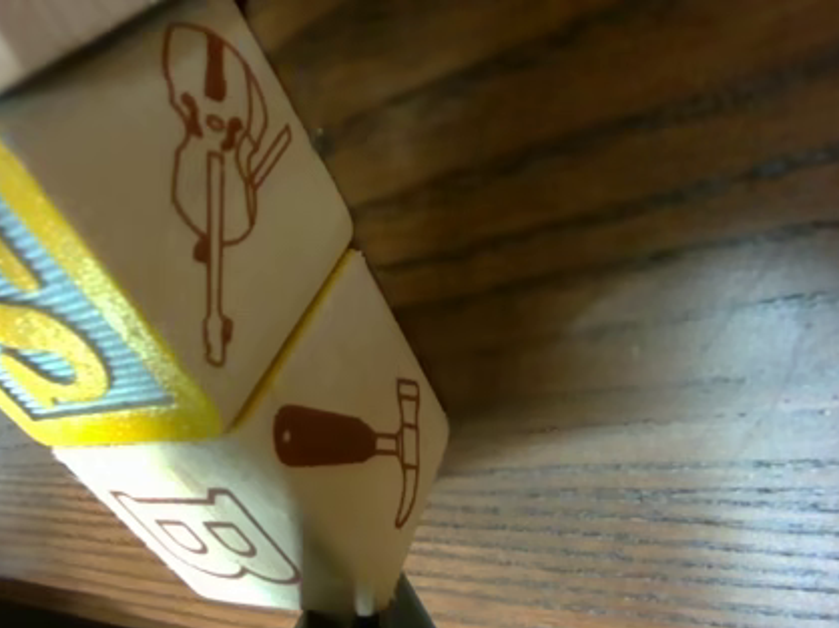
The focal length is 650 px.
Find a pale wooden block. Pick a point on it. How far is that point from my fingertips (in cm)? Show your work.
Where the fingertips would meet: at (360, 597), depth ≈ 9.5 cm
Pale wooden block: at (101, 241), depth ≈ 4.7 cm
Ahead = object depth − fingertip depth = 4.7 − 9.5 = -4.8 cm
Right of the fingertips ≈ -1.9 cm
Down from the fingertips ≈ -4.3 cm
Straight-line distance = √(ahead² + right² + down²) = √((-4.8)² + (-1.9)² + (-4.3)²) = 6.7 cm
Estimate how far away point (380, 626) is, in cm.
7.2
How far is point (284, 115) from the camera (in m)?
0.065
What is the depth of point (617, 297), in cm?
6.9
